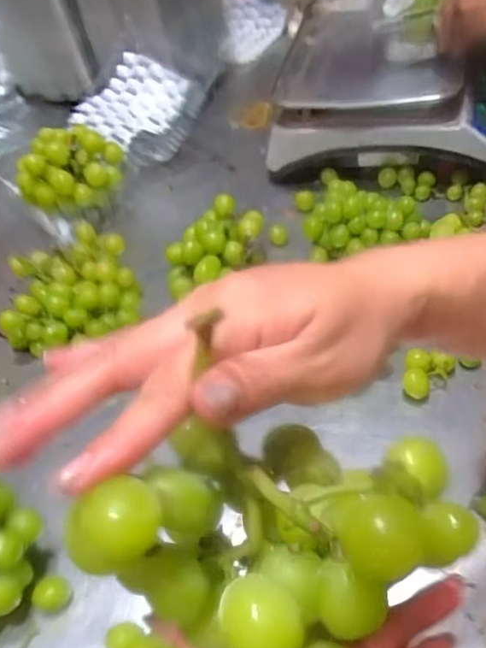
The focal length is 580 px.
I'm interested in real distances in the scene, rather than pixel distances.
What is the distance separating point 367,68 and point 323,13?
16.0 cm

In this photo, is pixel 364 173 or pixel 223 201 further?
pixel 364 173

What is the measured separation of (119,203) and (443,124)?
1.510ft

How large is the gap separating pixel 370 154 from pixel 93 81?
1.452 ft

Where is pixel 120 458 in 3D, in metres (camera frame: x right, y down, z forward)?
(-0.035, 0.040, 0.167)

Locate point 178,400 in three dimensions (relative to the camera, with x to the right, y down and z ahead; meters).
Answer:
(-0.019, 0.024, 0.175)

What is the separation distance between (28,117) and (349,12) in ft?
1.615

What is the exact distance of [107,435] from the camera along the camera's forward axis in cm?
17.0

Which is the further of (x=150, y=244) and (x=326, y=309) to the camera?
(x=150, y=244)

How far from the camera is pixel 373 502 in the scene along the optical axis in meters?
0.158

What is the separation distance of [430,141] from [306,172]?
172 mm

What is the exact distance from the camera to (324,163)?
2.798ft

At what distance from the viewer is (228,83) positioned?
3.622 feet

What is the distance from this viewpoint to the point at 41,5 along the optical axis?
3.208ft

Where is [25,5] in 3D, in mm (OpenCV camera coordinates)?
(-313, -448, 1014)

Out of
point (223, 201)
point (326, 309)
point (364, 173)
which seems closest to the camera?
point (326, 309)

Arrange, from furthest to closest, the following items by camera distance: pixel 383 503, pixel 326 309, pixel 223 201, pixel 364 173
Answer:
pixel 364 173 → pixel 223 201 → pixel 326 309 → pixel 383 503

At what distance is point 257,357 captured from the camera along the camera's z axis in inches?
7.31

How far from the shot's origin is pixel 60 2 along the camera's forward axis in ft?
3.044

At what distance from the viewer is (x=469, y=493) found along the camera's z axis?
0.496 meters

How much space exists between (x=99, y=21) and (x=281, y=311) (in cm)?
83.6

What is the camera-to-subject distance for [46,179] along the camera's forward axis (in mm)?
833

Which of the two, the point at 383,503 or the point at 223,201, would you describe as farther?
the point at 223,201
